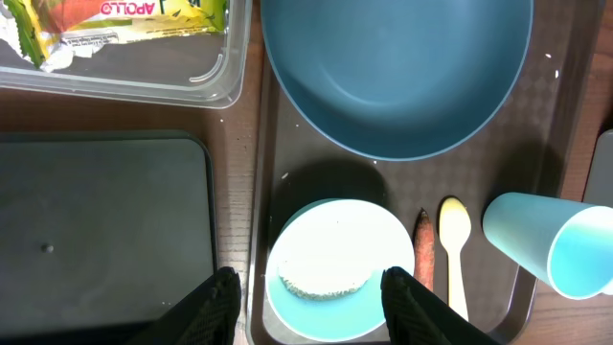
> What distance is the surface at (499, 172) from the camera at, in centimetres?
30.7 centimetres
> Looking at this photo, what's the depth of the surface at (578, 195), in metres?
0.334 metres
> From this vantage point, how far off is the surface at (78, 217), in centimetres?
24.1 centimetres
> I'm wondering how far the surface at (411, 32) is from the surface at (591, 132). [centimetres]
22.9 centimetres
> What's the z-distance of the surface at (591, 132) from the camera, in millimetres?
321 millimetres
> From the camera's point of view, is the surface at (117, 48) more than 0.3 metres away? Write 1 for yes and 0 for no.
0
